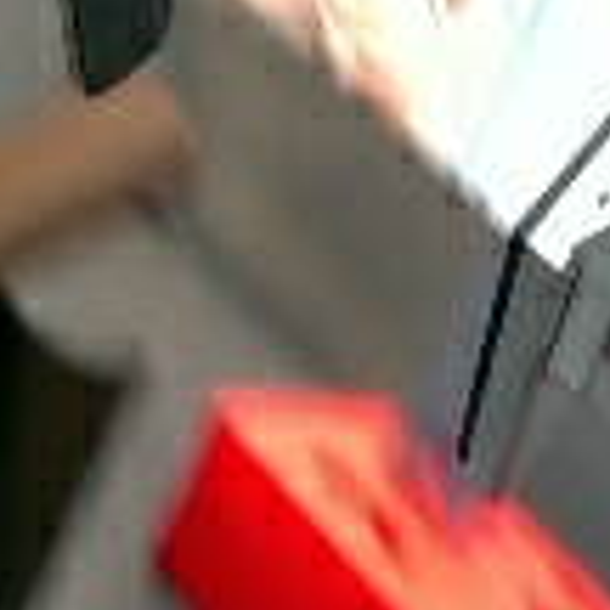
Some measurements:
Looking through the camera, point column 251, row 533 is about 0.293m away.
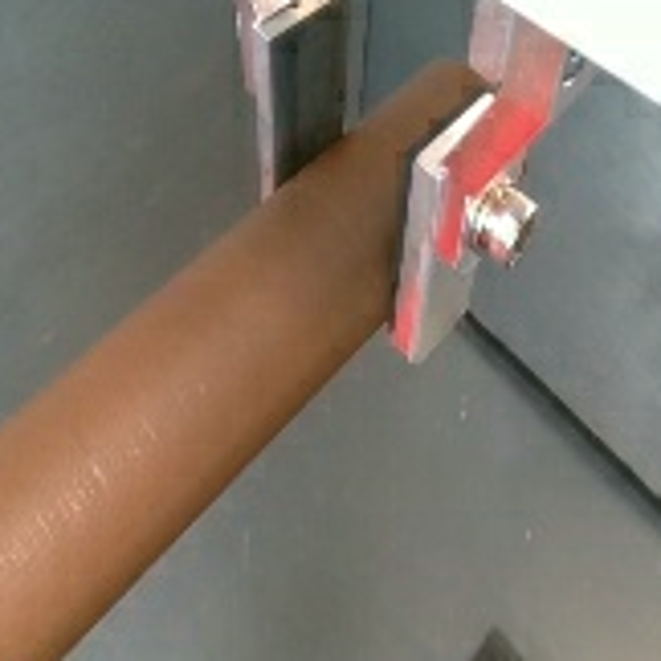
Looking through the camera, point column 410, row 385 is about 0.388m away.
